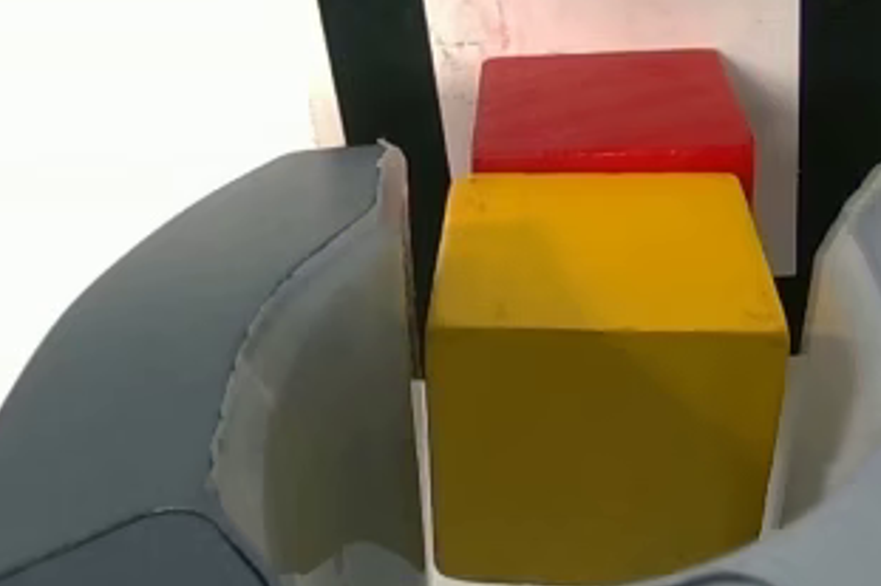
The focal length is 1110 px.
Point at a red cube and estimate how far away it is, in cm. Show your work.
Location: (621, 108)
Opposite edges: (480, 98), (750, 129)
Apparent size = sqrt((750 - 480)^2 + (129 - 98)^2) = 272 px
True size: about 4.2 cm
Distance from the camera = focal length * true size / apparent size = 1110 * 4.2 / 272 = 17.1 cm
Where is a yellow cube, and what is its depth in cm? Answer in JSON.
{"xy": [604, 335], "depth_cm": 12.1}
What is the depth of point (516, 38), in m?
0.189
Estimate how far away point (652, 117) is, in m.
0.164
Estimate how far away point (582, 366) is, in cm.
12.3
